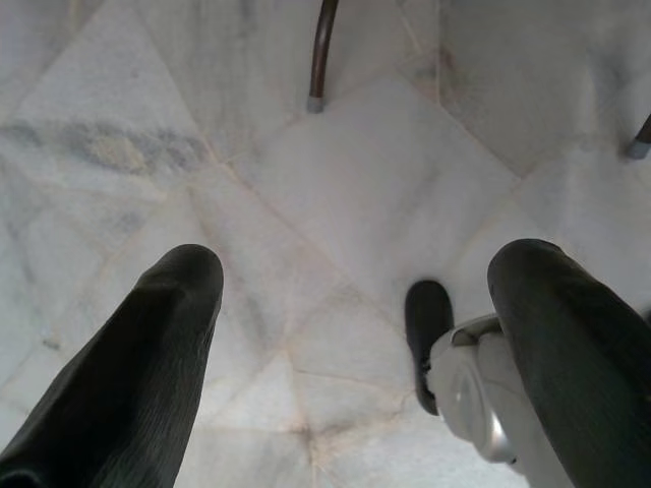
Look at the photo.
From the camera, how far is point column 58, row 235 (millimetres)?
Answer:
About 667 mm
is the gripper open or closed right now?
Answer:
It's open, with a wide gap between the two fingers.
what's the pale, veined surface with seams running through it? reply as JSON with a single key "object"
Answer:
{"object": "marble tile floor"}
camera to the pale marble floor at column 336, row 183 distance pls
Measure in millimetres.
Answer:
About 614 mm
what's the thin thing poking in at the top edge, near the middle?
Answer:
a brown leg with a grey tip
